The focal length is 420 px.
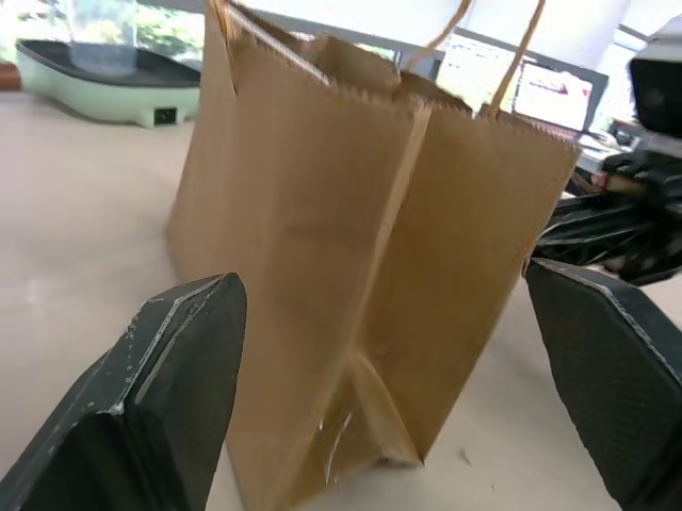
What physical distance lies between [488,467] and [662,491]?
13.6 centimetres

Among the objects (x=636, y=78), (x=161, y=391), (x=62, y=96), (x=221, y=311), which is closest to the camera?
(x=161, y=391)

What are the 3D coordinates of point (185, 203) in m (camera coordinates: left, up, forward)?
(0.091, 0.031, 0.244)

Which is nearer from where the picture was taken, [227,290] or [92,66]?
[227,290]

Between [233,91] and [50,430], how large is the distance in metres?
0.137

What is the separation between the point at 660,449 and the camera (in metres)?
0.061

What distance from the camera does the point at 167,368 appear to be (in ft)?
0.197

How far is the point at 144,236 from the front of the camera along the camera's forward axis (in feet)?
0.927

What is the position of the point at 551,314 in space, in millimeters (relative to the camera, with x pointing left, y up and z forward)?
(-45, -12, 89)

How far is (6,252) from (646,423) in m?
0.293

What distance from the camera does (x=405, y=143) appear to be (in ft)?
0.300

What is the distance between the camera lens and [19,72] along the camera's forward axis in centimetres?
43.1

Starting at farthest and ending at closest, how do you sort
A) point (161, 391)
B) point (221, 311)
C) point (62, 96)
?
point (62, 96)
point (221, 311)
point (161, 391)

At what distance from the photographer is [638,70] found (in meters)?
0.203

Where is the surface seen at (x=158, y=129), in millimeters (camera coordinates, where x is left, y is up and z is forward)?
(204, 142, 465)

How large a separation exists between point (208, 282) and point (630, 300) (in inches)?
3.02

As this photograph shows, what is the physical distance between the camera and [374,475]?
0.169 m

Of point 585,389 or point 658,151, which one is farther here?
point 658,151

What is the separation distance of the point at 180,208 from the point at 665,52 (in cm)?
26.4

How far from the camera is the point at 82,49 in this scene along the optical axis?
0.469 meters

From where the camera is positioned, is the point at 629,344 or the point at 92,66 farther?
the point at 92,66

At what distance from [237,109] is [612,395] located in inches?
5.87

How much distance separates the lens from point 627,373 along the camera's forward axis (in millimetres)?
65
